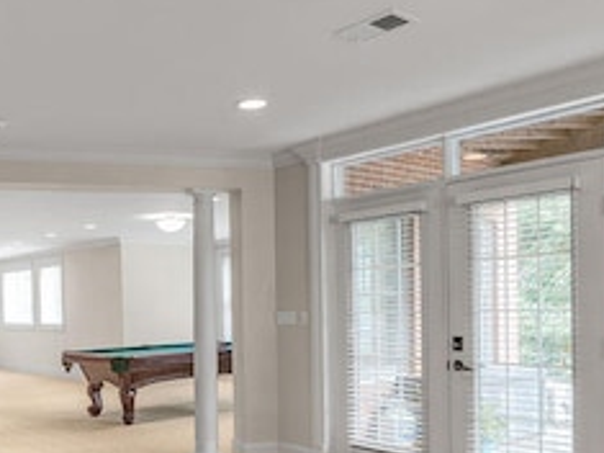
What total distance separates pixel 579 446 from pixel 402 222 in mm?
1702

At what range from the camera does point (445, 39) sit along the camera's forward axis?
338cm

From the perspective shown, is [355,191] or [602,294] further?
[355,191]

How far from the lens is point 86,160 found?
195 inches

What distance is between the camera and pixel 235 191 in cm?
550

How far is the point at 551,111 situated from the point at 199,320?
9.24ft

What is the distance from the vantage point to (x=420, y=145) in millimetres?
4801

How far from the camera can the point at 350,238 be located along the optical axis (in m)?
5.14

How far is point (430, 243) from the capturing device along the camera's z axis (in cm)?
463

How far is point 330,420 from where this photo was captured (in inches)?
202

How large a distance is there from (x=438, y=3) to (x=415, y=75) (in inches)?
35.9

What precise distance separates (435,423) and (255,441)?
149 centimetres

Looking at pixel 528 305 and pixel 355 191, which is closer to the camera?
pixel 528 305

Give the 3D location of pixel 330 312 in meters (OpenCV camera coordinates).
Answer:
(0.17, 0.66, 5.18)

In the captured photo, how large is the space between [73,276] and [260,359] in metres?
7.28

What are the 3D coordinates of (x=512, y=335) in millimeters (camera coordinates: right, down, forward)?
(1152, 657, 4219)

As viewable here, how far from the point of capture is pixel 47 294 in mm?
12180

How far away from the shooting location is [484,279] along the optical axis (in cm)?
439

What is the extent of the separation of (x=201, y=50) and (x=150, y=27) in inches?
14.0

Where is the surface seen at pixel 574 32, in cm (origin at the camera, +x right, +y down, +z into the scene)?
(112, -80, 345)
